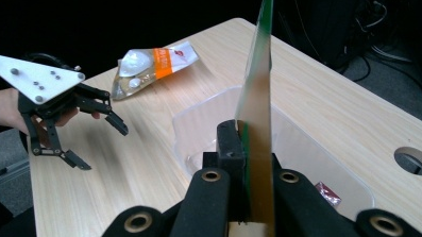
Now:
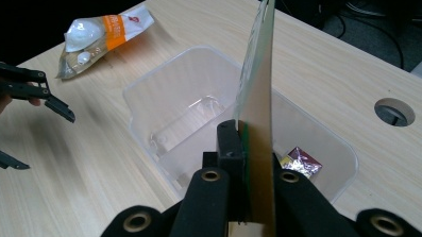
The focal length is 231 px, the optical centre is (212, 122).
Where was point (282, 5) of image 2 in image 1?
[309, 46]
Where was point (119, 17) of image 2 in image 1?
[167, 50]
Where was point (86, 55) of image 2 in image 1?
[137, 81]
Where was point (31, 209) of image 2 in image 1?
[81, 209]
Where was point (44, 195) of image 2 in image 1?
[92, 198]
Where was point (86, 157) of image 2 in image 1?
[130, 170]
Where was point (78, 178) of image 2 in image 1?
[121, 186]
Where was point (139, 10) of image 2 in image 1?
[184, 45]
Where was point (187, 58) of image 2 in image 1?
[228, 95]
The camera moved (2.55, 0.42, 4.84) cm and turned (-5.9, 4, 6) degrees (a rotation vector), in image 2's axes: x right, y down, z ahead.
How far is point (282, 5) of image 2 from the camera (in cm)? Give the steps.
Match in image 1: (309, 46)
Lens distortion: small
With the camera's turn undone = (309, 46) rotated by (5.9, -4, -6) degrees = (284, 12)
Parallax in y = 12 − 5 = 7 px, too small to triangulate
Depth by eye ≈ 131.1 cm
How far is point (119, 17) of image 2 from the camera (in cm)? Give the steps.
Match in image 1: (167, 50)
Lens distortion: small
With the camera's turn undone = (167, 50) rotated by (5.9, -4, -6) degrees = (139, 28)
Parallax in x = 139 − 119 = 20 px
Pixels from centre = 139 − 212 = -73 px
Depth = (focal length × move right − pixels from centre × move ahead) / parallax = (231 × 2.55 − (-73) × 4.84) / 20 = (589.05 − (-353.32)) / 20 = 942.37 / 20 = 47.1 cm
